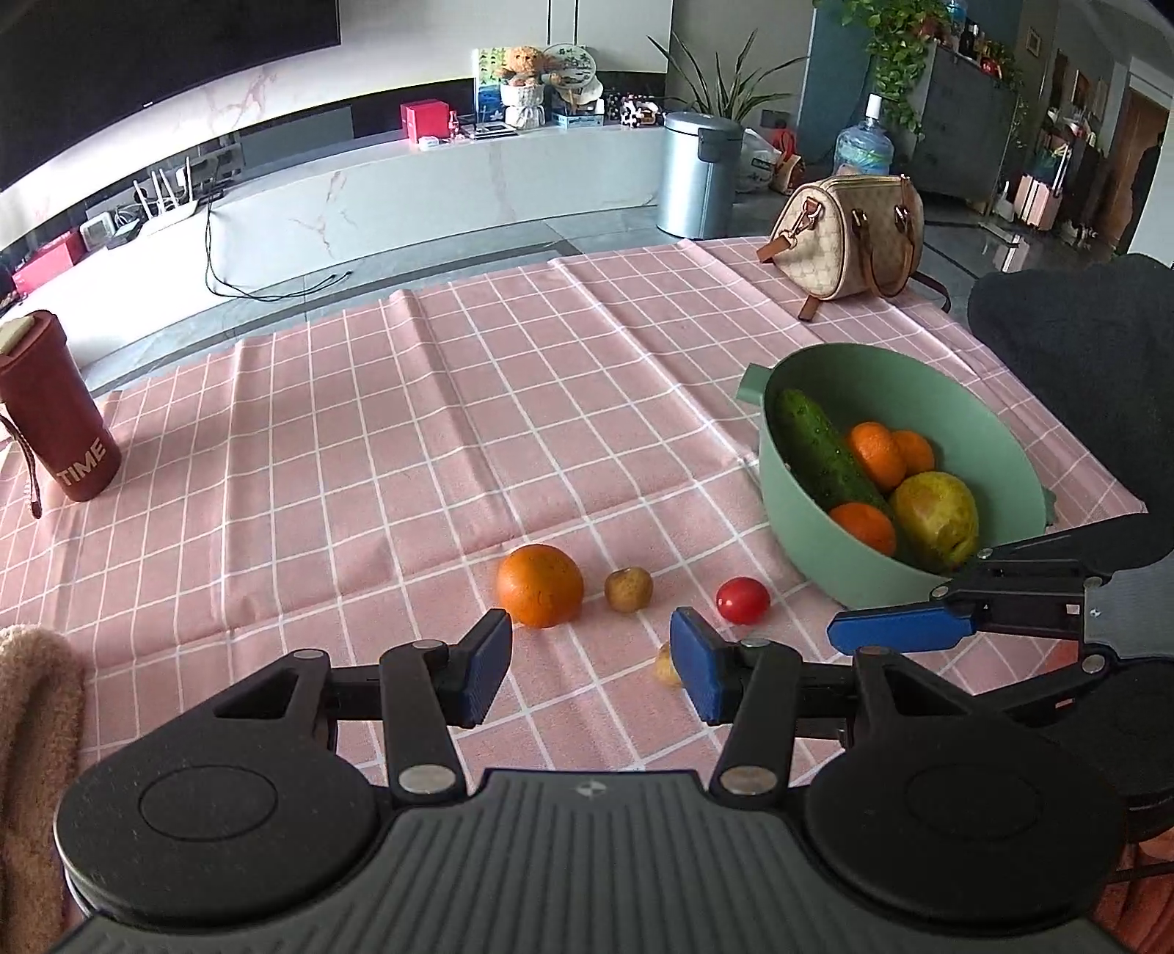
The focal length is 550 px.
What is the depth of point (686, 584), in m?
0.30
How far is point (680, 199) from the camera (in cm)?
148.2
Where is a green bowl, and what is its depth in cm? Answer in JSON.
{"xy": [822, 548], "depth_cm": 24.7}
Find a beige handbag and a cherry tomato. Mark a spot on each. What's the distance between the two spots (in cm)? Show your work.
Beige handbag: at (850, 233), depth ~ 47.6 cm
Cherry tomato: at (742, 599), depth ~ 27.0 cm
Offset across the image ~ 37.4 cm
Depth offset = 47.6 - 27.0 = 20.6 cm
Total distance = sqrt(offset across the image**2 + depth offset**2) = sqrt(37.4**2 + 20.6**2) = 42.7 cm
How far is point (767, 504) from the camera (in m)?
0.29
